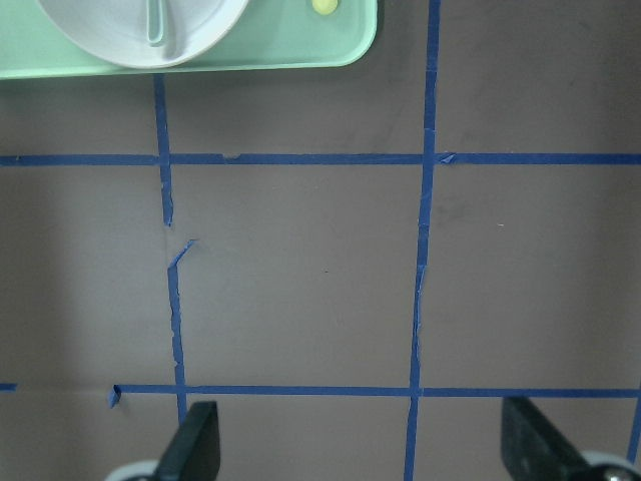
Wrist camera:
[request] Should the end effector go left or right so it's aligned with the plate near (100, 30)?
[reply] left
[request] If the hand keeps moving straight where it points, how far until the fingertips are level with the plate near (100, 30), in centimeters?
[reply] 26.1
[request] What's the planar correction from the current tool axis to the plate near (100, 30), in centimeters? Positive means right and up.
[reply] (-20.6, 21.4)
